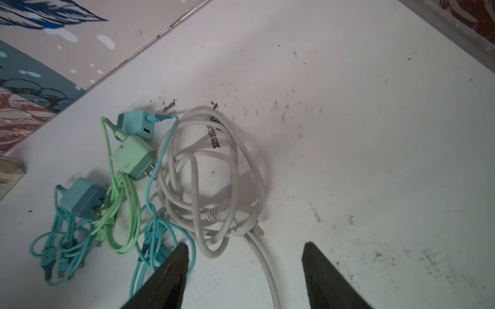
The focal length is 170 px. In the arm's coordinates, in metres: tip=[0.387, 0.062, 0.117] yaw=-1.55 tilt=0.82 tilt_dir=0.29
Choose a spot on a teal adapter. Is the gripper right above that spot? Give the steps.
Teal adapter: at (83, 197)
Going straight down, the gripper lands at: (271, 230)
Offset right in the image ≈ -0.249 m
Offset up in the image ≈ 0.037 m
Image right, in the arm's axes = (cos(yaw), sin(yaw)) = (cos(-1.55), sin(-1.55)) = (0.021, -1.000)
Image up, in the arm's axes = (-sin(yaw), cos(yaw)) = (1.000, 0.021)
Move = offset right · image right + offset up · image up = -0.249 · (0.021, -1.000) + 0.037 · (1.000, 0.021) = (0.032, 0.250) m
Goal = tip + move = (0.387, 0.062) + (0.032, 0.250) = (0.419, 0.312) m
Length of the move = √(0.032² + 0.250²) = 0.252 m
Lined up (within 0.02 m)? 0.252 ≥ 0.02, so no
